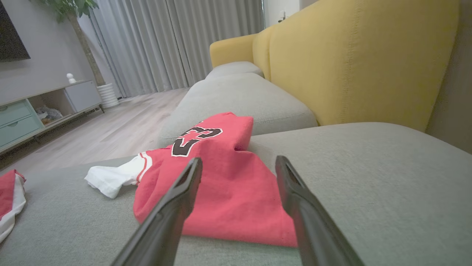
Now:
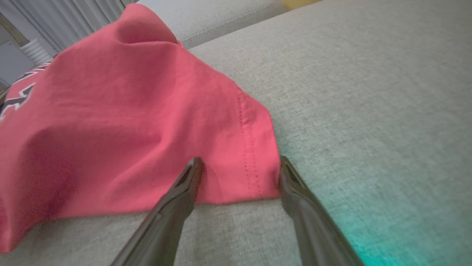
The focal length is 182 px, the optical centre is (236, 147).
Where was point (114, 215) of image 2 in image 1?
[200, 242]
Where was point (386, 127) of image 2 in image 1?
[360, 229]
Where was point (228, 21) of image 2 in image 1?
[270, 119]
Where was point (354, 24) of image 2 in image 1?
[356, 155]
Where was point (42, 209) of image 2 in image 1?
hidden
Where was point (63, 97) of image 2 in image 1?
hidden
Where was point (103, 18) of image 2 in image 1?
[167, 80]
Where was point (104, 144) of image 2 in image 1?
[204, 200]
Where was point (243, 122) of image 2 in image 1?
[281, 206]
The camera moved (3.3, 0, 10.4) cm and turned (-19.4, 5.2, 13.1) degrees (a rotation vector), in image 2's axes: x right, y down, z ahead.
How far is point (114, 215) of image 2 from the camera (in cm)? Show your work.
In image 1: (200, 242)
Lens distortion: small
Corrected for the turn = (200, 242) rotated by (19.4, -5.2, -13.1) degrees = (201, 181)
Disparity in x = 201 - 114 = 87 px
Pixels from centre = 201 - 236 = -35 px
Depth = (focal length * move right - pixels from centre * move ahead) / disparity = (182 * 3.3 - (-35) * 10.4) / 87 = (600.6 - (-364)) / 87 = 964.6 / 87 = 11.1 cm
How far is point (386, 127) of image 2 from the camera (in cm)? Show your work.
In image 1: (360, 229)
Lens distortion: small
Corrected for the turn = (360, 229) rotated by (19.4, -5.2, -13.1) degrees = (337, 136)
Disparity in x = 337 - 386 = -49 px
Pixels from centre = 337 - 236 = 101 px
Depth = (focal length * move right - pixels from centre * move ahead) / disparity = (182 * 3.3 - 101 * 10.4) / (-49) = (600.6 - 1050.4) / (-49) = -449.8 / (-49) = 9.2 cm
